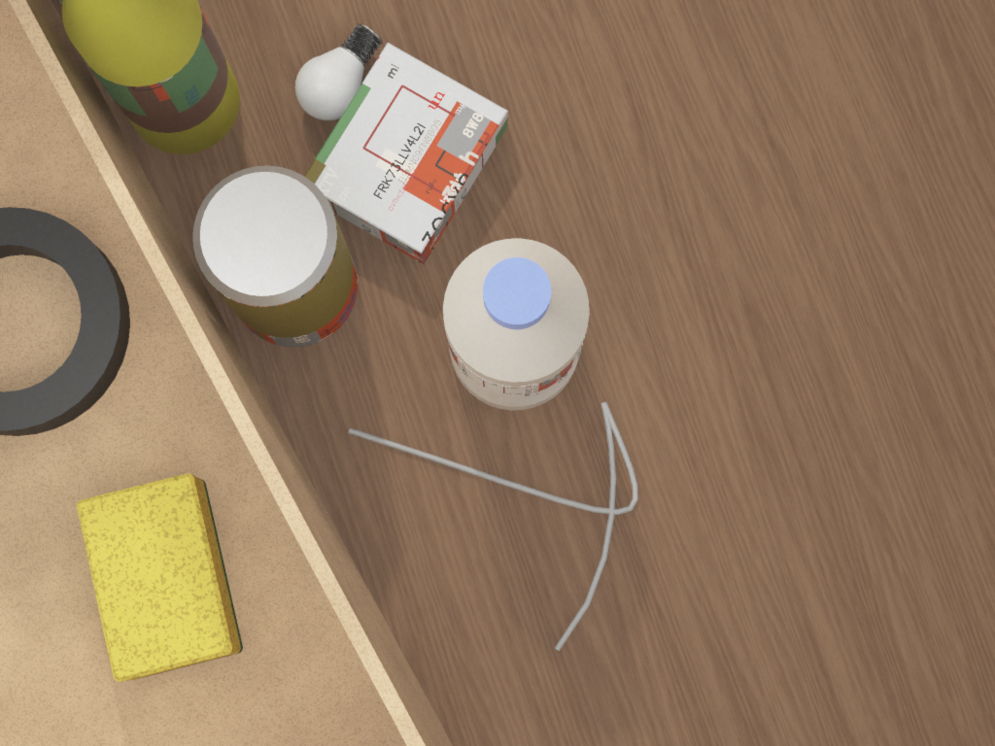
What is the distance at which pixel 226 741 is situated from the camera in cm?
86.0

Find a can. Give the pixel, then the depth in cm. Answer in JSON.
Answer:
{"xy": [276, 255], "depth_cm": 77.5}

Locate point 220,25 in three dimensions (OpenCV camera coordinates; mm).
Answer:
(-149, -187, 919)

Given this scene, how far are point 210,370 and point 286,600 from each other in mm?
192

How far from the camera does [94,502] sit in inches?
33.09

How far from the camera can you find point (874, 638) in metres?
0.869

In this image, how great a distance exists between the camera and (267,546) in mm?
874

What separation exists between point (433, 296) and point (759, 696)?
265 mm

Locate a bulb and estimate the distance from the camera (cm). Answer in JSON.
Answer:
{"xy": [335, 75], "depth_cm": 88.0}

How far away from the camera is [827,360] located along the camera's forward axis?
35.07 inches

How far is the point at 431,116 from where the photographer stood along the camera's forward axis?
88.1 centimetres

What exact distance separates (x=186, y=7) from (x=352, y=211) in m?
0.148

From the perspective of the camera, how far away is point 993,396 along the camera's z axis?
88.8 cm

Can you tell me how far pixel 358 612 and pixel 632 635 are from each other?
0.643ft

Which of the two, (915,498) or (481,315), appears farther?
(915,498)

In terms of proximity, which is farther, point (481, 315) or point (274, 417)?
point (274, 417)

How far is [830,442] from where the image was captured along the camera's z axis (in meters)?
0.884

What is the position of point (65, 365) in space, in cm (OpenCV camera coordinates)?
(-21.9, -0.4, 86.4)
